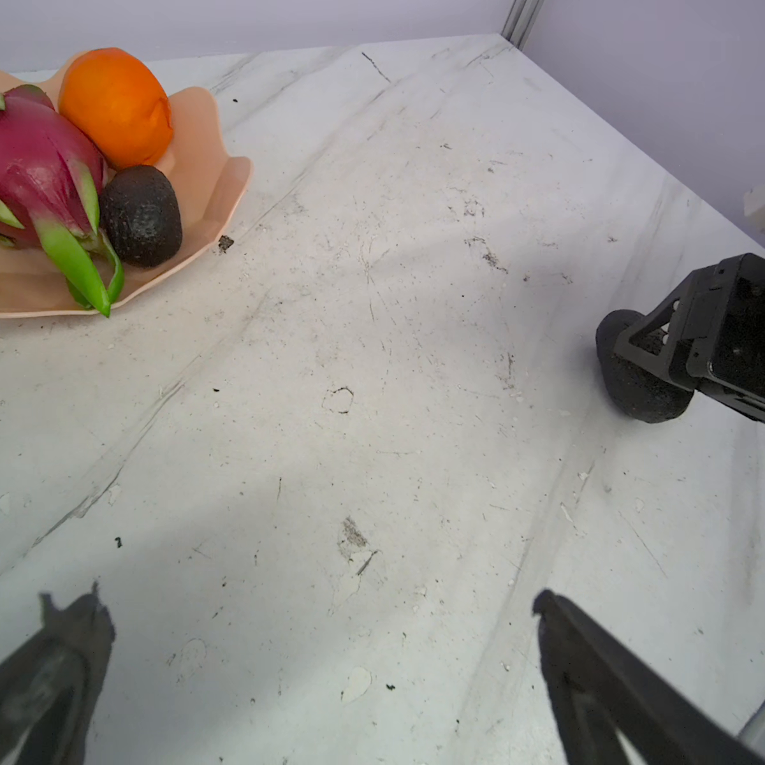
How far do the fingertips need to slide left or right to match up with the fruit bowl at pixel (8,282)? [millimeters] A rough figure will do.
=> I'd say 208 millimetres left.
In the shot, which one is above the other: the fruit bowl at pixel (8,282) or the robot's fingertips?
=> In the shot, the fruit bowl at pixel (8,282) is above the robot's fingertips.
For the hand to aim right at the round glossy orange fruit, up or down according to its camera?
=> The gripper should go up.
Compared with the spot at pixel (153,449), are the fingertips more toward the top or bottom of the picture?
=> The fingertips are closer to the bottom edge than the spot at pixel (153,449).
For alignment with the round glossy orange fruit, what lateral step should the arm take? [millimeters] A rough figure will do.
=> Estimate: 142 millimetres left.
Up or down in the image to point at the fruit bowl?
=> Shift up.
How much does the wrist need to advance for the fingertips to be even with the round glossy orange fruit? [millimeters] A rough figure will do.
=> Looks like 286 millimetres.
